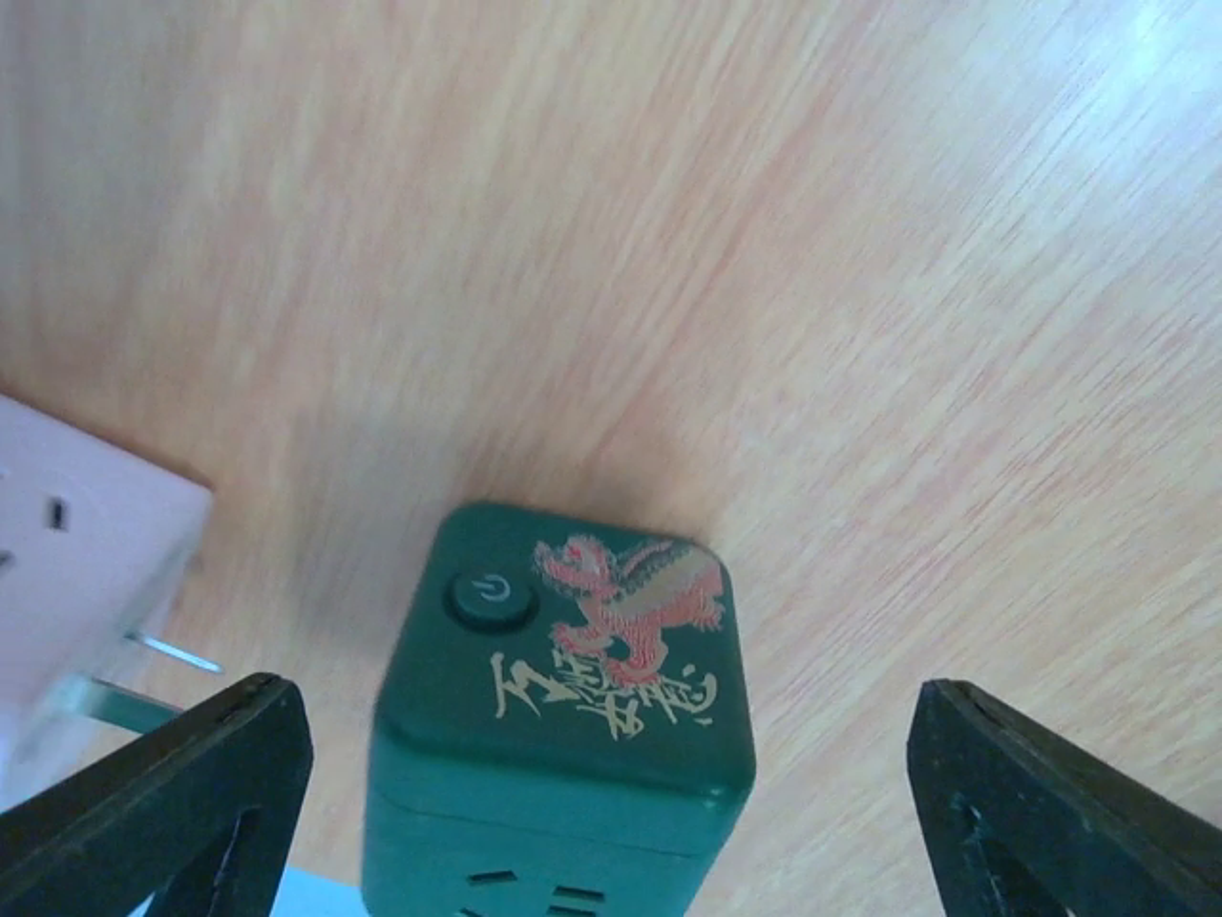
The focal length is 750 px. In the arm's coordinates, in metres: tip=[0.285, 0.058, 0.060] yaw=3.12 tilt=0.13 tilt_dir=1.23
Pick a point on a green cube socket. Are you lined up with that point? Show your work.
Green cube socket: at (564, 709)
Where the gripper would land: (624, 471)
Error right in the picture ~ -0.007 m
Error up in the picture ~ -0.007 m
Picture right, in the arm's axes = (cos(yaw), sin(yaw)) = (cos(3.12), sin(3.12)) = (-1.000, 0.022)
Picture up, in the arm's axes = (-sin(yaw), cos(yaw)) = (-0.022, -1.000)
Move = error right * picture right + error up * picture up = -0.007 * (-1.000, 0.022) + (-0.007) * (-0.022, -1.000) = (0.007, 0.007) m
Goal = tip + move = (0.285, 0.058) + (0.007, 0.007) = (0.292, 0.065) m
Length of the move = sqrt(0.007**2 + 0.007**2) = 0.010 m
Lined up (within 0.02 m)? 0.010 < 0.02, so yes
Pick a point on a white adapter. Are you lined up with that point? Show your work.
White adapter: at (77, 575)
Where the gripper would land: (624, 471)
Error right in the picture ~ -0.089 m
Error up in the picture ~ -0.004 m
Picture right, in the arm's axes = (cos(yaw), sin(yaw)) = (cos(3.12), sin(3.12)) = (-1.000, 0.022)
Picture up, in the arm's axes = (-sin(yaw), cos(yaw)) = (-0.022, -1.000)
Move = error right * picture right + error up * picture up = -0.089 * (-1.000, 0.022) + (-0.004) * (-0.022, -1.000) = (0.089, 0.002) m
Goal = tip + move = (0.285, 0.058) + (0.089, 0.002) = (0.374, 0.060) m
Length of the move = sqrt(0.089**2 + 0.002**2) = 0.089 m
Lined up (within 0.02 m)? 0.089 >= 0.02, so no
